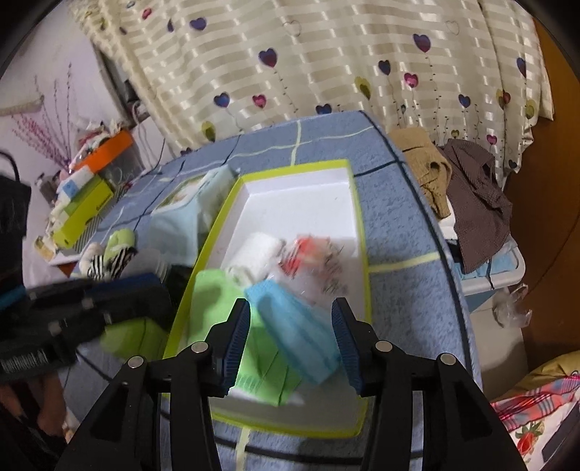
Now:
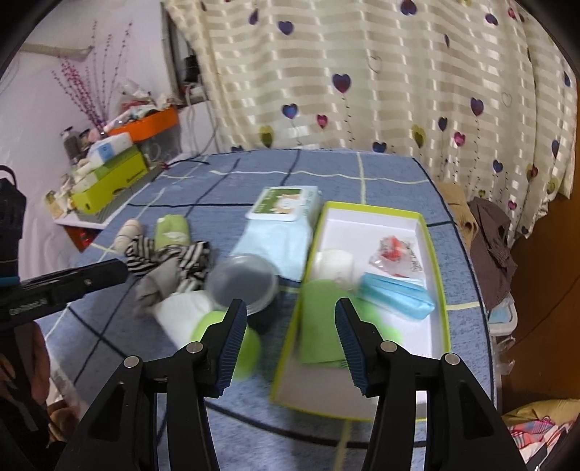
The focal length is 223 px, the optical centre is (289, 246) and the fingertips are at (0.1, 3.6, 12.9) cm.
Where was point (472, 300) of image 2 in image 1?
[427, 252]
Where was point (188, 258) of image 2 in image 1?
[115, 265]
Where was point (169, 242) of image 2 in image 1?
[111, 255]
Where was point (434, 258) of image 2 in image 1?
[356, 206]
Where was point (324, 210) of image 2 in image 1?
[236, 187]
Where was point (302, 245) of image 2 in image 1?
[192, 230]
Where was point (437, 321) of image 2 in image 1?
[360, 289]
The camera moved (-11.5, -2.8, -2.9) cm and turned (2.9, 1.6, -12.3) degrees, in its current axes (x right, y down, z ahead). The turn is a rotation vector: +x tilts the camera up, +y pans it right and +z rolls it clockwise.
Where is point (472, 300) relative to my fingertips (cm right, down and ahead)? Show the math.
Same point in image 1: (427, 252)
Lens distortion: too large to triangulate
Depth: about 20.2 cm
Right of the camera: about 22.8 cm
Down from the camera: about 6.8 cm
From the fingertips = (right, down, depth) - fingertips = (22.8, 6.8, 20.2) - (0.1, 3.6, 12.9) = (22.7, 3.2, 7.3) cm
Between the fingers? no
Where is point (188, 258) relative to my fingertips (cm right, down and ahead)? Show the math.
Same point in image 1: (115, 265)
Lens distortion: too large to triangulate
Depth: about 25.0 cm
Right of the camera: about -12.2 cm
Down from the camera: about 1.5 cm
From the fingertips = (right, down, depth) - fingertips = (-12.2, 1.5, 25.0) - (0.1, 3.6, 12.9) = (-12.3, -2.1, 12.1) cm
Between the fingers? no
